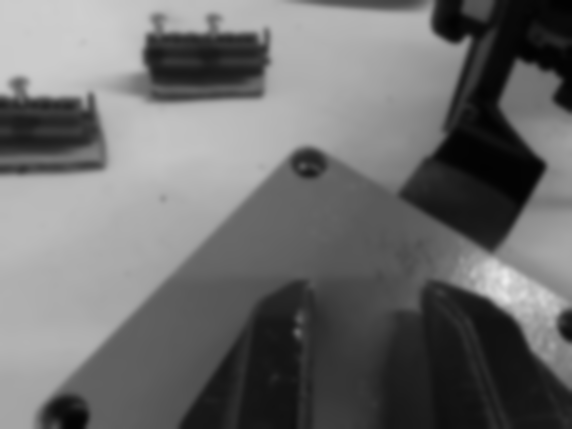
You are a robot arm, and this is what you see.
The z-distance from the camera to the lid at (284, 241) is 11 centimetres.
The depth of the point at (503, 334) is 8 centimetres.
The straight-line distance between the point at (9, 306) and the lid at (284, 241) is 9 centimetres.
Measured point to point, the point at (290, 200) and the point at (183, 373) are 4 centimetres apart.
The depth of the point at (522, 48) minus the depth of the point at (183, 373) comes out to 5 centimetres.
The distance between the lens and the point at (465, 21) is 14 centimetres.
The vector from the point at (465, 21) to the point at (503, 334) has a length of 10 centimetres.
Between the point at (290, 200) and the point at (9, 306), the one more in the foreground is the point at (290, 200).
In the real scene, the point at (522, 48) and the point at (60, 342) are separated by 15 centimetres, point to point.
